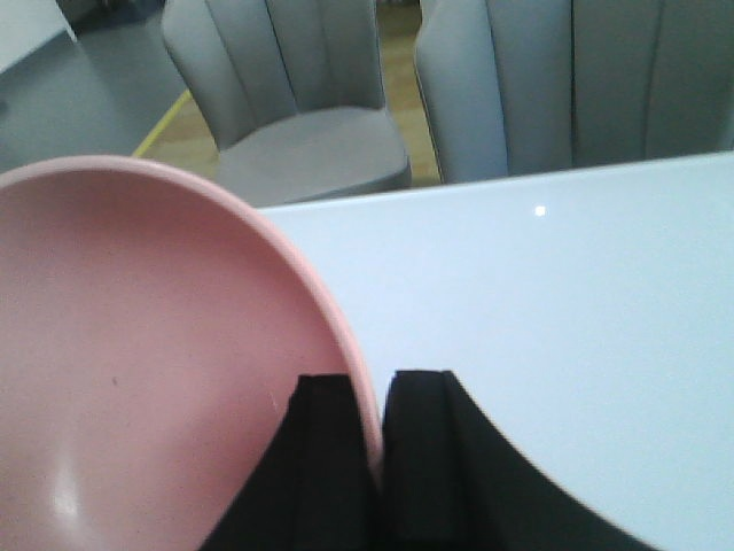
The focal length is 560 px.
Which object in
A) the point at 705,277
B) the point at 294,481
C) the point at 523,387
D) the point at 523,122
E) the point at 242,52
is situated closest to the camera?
the point at 294,481

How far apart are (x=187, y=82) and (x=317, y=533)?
56.26 inches

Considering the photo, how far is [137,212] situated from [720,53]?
2.939ft

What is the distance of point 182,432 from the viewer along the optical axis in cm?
16.1

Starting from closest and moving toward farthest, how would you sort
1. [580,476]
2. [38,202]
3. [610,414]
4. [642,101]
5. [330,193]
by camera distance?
[38,202] < [580,476] < [610,414] < [642,101] < [330,193]

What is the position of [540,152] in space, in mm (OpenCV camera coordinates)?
(322, -201, 1033)

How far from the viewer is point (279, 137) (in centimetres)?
146.1

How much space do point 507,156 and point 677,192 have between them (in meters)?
0.55

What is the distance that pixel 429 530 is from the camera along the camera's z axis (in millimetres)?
78

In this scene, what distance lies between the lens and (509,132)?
1.01m

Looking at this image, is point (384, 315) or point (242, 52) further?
point (242, 52)

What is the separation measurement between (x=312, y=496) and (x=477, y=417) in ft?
0.11

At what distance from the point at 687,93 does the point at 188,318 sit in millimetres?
918

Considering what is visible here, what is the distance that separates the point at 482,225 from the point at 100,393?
0.42 meters

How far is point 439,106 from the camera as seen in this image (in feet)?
3.02

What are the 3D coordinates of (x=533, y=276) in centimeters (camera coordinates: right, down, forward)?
(14.1, 1.1, 46.9)

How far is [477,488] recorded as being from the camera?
8.1cm

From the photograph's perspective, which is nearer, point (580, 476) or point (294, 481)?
point (294, 481)

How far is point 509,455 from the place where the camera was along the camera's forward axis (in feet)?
0.29

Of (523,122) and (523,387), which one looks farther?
(523,122)

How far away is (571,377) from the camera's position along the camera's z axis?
0.39 meters

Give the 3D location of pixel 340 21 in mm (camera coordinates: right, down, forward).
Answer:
(-56, -561, 1322)

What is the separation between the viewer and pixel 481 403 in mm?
393
